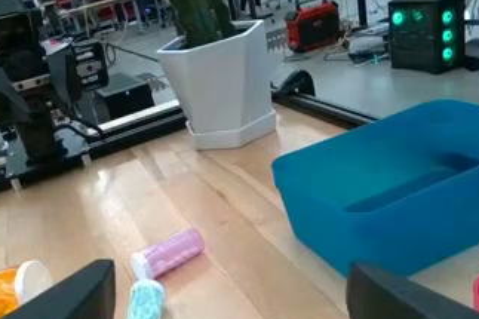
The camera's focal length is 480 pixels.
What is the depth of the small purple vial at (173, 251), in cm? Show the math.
Actual size ≈ 6.7 cm
Edges: (133, 271), (202, 238)
Size in pixels = √((202 - 133)² + (271 - 238)²) = 76 px
Depth = focal length · actual size / size in pixels = 480 · 6.7 / 76 = 42.3 cm
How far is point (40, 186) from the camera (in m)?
0.697
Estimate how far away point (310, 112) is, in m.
0.683
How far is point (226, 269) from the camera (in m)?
0.403
